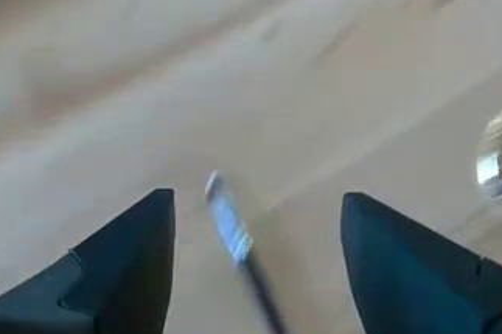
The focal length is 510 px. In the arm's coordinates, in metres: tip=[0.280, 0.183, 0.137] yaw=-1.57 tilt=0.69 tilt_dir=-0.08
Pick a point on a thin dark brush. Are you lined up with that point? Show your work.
Thin dark brush: at (249, 266)
Going straight down, the gripper lands at: (226, 266)
Error right in the image ≈ 0.011 m
Error up in the image ≈ 0.000 m
Image right, in the arm's axes = (cos(yaw), sin(yaw)) = (cos(-1.57), sin(-1.57)) = (0.001, -1.000)
Image up, in the arm's axes = (-sin(yaw), cos(yaw)) = (1.000, 0.001)
Move = error right × image right + error up × image up = 0.011 × (0.001, -1.000) + 0.000 × (1.000, 0.001) = (0.000, -0.011) m
Goal = tip + move = (0.280, 0.183) + (0.000, -0.011) = (0.280, 0.172) m
Length of the move = √(0.000² + (-0.011)²) = 0.011 m
Lined up (within 0.02 m)? 0.011 < 0.02, so yes
